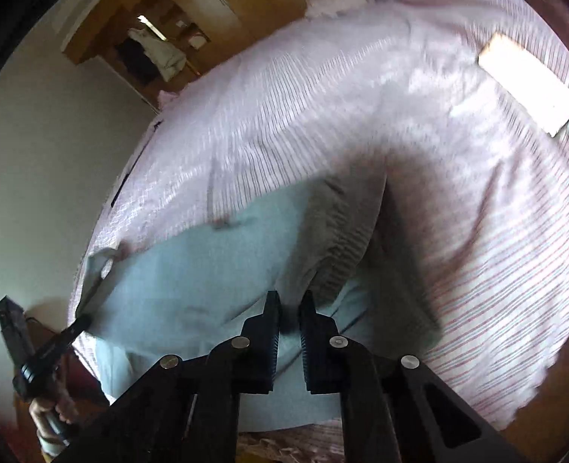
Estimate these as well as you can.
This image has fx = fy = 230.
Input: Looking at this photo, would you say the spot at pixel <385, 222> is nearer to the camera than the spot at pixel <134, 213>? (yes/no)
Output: Yes.
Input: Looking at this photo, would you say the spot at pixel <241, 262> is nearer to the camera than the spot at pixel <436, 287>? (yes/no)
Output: No.
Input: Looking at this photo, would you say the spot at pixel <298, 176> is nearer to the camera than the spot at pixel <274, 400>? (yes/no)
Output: No.
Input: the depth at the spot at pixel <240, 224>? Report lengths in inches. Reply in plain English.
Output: The camera's distance to the spot at pixel <240, 224> comes out to 8.3 inches.
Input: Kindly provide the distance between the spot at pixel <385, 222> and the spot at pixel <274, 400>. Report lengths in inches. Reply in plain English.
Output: The real-world distance between the spot at pixel <385, 222> and the spot at pixel <274, 400> is approximately 5.8 inches.
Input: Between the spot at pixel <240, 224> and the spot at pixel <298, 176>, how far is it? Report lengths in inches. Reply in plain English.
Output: The segment joining the spot at pixel <298, 176> and the spot at pixel <240, 224> has a length of 2.8 inches.
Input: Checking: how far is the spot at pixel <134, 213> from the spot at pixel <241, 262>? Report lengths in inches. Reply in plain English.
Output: From the spot at pixel <134, 213> to the spot at pixel <241, 262> it is 16.3 inches.
